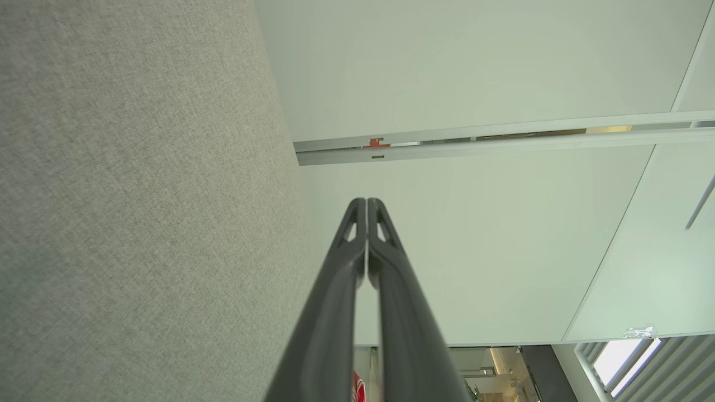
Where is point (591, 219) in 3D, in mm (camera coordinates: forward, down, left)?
(813, 85, -717)

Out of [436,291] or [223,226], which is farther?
[436,291]

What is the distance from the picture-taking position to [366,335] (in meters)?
1.16

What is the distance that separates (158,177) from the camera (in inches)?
6.76

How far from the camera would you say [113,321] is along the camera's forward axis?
141 mm

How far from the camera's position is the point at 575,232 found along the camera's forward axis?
84.2 cm

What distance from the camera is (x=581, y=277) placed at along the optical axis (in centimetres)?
94.0

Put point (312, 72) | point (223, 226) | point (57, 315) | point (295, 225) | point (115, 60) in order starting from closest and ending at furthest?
point (57, 315), point (115, 60), point (223, 226), point (295, 225), point (312, 72)

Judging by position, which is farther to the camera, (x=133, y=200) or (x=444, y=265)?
(x=444, y=265)

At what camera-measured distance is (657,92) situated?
60.1 centimetres

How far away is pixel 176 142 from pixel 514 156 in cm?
77.1

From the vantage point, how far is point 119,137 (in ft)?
0.49

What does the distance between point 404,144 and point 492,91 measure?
0.24 metres

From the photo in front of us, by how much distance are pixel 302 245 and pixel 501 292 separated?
906 mm

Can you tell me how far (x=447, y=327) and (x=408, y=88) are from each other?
3.186ft

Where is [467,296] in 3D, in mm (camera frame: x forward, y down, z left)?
(1026, 395, -418)

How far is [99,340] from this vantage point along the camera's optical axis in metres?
0.13
